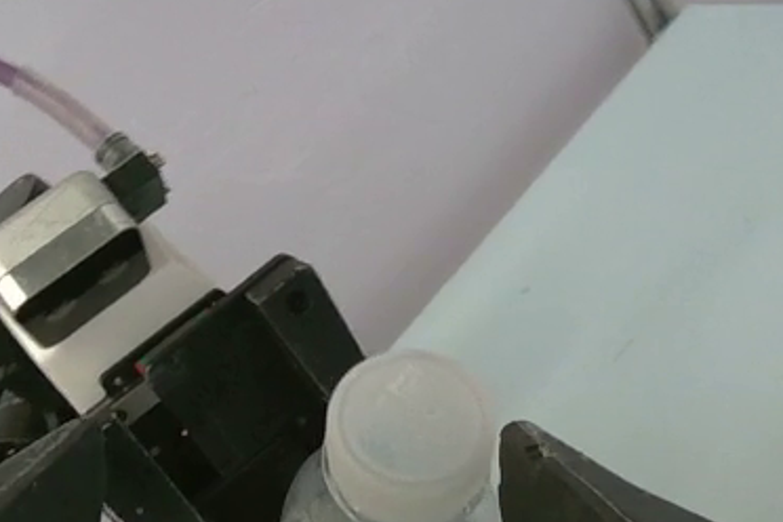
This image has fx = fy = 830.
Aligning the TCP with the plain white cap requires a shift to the right.
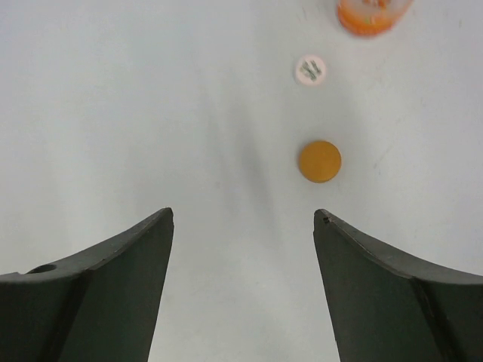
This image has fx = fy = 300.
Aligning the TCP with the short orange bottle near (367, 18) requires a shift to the right.
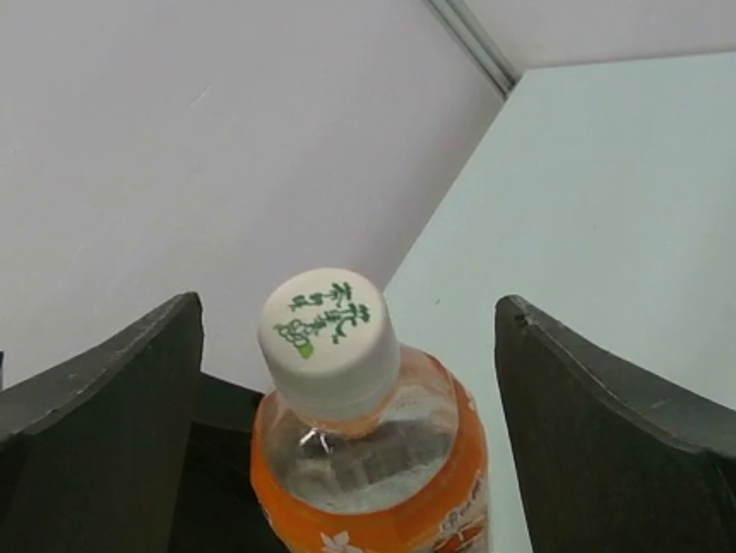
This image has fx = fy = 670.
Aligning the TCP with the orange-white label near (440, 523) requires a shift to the right.
